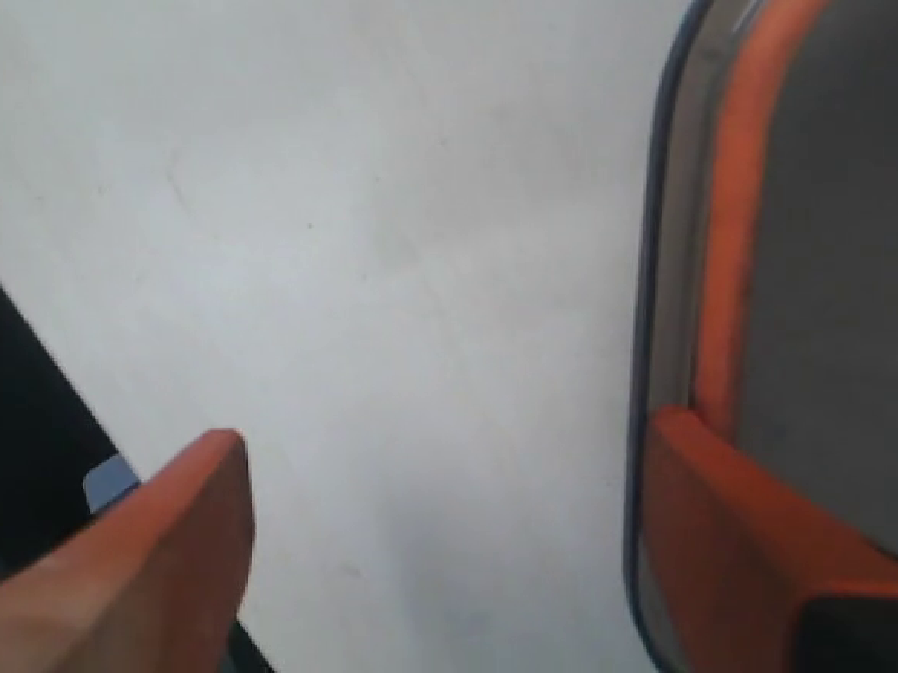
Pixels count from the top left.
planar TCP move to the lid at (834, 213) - 0.069 metres right, 0.036 metres up
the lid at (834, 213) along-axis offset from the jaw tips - 0.030 metres
